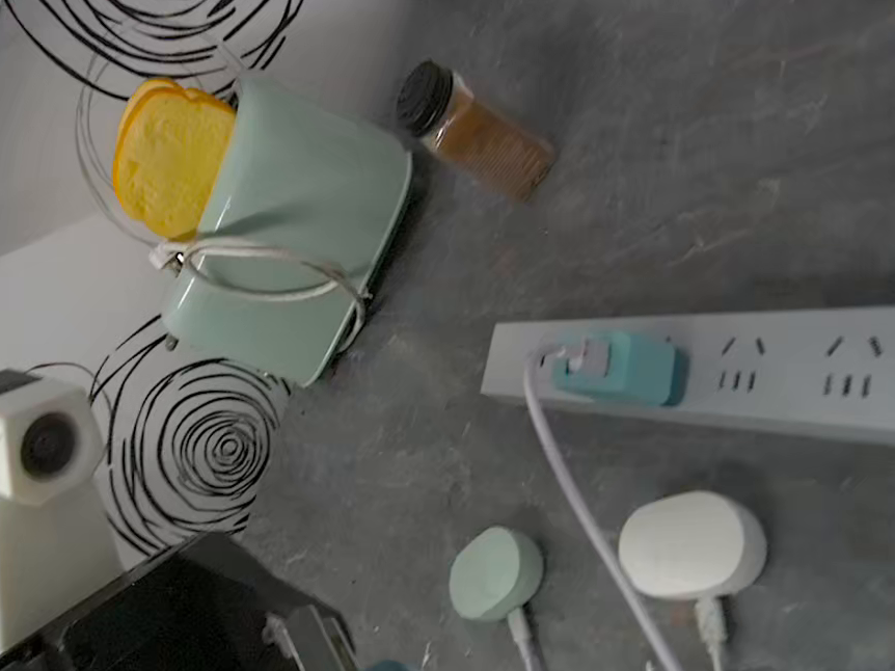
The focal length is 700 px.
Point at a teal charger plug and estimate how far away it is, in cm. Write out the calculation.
Position in the image: (629, 369)
Edge pixels: (555, 360), (686, 374)
Size in the image = sqrt((686 - 555)^2 + (374 - 360)^2) = 132 px
Physical size: about 6.8 cm
Depth = focal length * physical size / size in the image = 700 * 6.8 / 132 = 36.1 cm
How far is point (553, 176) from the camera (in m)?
0.504
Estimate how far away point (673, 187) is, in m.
0.412
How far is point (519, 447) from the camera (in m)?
0.430
